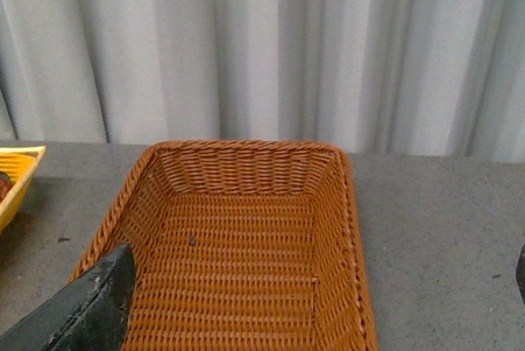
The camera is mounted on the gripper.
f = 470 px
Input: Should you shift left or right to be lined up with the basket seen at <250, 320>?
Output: left
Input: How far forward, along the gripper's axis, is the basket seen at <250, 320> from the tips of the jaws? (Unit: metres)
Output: approximately 0.204m
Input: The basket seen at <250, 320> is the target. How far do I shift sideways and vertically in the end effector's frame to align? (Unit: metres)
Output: 0.033m left / 0.266m down
